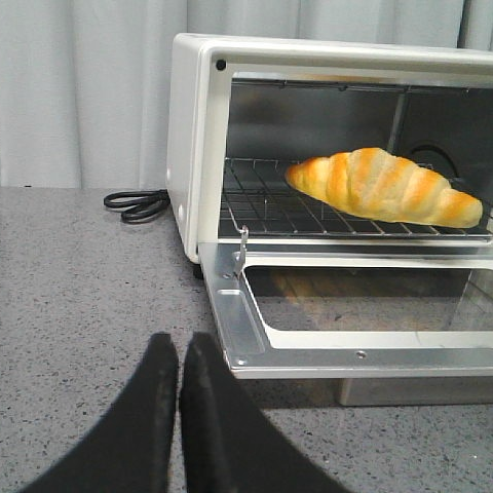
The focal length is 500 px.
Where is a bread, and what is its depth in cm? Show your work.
Position in the image: (370, 184)
Endpoints: (378, 219), (392, 155)
Span in the image = √((392 − 378)² + (219 − 155)²) = 66 px
Actual span ≈ 5.4 cm
Distance from the camera = focal length × actual span / span in the image = 500 × 5.4 / 66 = 40.9 cm
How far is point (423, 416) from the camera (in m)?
0.313
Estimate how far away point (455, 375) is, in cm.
30.3
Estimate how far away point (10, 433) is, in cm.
28.4
